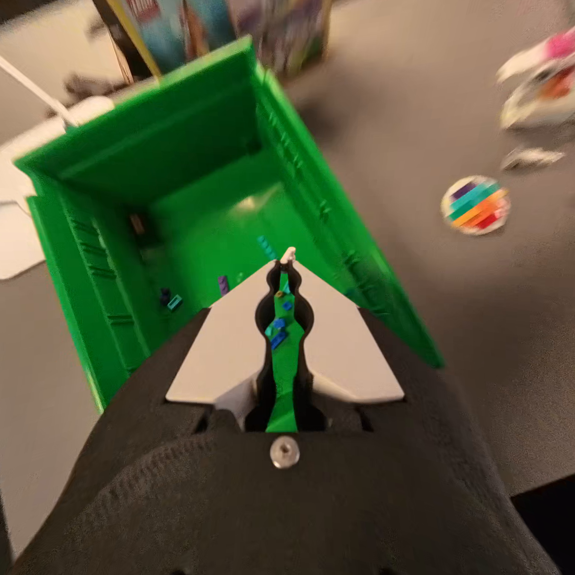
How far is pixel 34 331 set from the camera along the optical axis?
279 millimetres

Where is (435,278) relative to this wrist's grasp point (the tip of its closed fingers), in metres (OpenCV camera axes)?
(0.156, 0.006, 0.102)

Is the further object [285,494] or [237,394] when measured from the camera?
[237,394]

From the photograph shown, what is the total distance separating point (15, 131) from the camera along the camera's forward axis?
1.035ft

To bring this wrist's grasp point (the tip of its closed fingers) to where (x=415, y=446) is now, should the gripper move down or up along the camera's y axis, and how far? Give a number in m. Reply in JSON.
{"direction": "down", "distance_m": 0.051}

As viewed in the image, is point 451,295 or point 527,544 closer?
point 527,544

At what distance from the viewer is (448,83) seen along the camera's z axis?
28.4 centimetres

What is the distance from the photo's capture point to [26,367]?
0.275 metres

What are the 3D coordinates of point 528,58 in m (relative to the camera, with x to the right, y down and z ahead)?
(0.211, -0.200, 0.211)

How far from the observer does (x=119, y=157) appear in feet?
0.729

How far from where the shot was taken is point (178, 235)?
27.9cm

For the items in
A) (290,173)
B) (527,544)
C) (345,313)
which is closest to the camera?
(527,544)

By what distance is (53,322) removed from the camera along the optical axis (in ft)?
0.916

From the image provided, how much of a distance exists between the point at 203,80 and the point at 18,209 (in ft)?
0.945

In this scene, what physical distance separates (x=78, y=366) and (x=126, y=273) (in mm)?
131

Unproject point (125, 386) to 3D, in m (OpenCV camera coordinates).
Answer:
(-0.045, 0.027, 0.067)

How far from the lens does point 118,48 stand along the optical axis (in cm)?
32.4

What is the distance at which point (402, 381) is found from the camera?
2.70 inches

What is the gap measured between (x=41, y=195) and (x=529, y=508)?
1.790 feet

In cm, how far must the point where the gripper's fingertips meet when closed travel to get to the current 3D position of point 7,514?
40.2

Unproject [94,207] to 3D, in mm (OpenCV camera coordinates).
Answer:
(-194, -80, 242)

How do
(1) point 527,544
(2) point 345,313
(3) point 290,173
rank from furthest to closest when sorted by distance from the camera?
(3) point 290,173
(2) point 345,313
(1) point 527,544

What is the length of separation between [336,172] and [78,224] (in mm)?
261

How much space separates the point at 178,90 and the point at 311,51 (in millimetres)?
181

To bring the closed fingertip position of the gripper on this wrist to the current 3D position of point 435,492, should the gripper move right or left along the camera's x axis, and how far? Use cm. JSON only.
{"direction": "right", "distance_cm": 2.7}

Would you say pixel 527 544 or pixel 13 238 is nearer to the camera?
pixel 527 544
